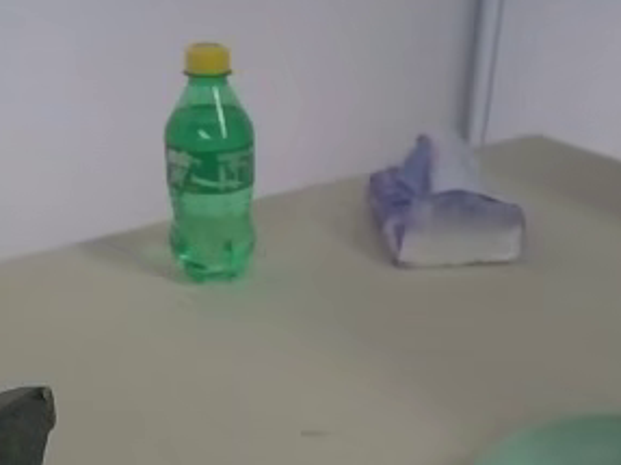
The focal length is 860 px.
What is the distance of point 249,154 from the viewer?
0.64m

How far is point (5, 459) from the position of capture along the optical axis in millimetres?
83

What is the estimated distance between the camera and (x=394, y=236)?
0.69 m

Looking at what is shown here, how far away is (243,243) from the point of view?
2.165 feet

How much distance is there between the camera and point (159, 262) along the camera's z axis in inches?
27.34

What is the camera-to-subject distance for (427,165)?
0.73 metres

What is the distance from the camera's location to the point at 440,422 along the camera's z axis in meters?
0.49

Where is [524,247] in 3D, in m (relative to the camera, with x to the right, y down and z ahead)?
(0.179, 0.014, 0.731)

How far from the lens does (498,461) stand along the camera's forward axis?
427 millimetres

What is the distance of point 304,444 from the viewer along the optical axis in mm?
465
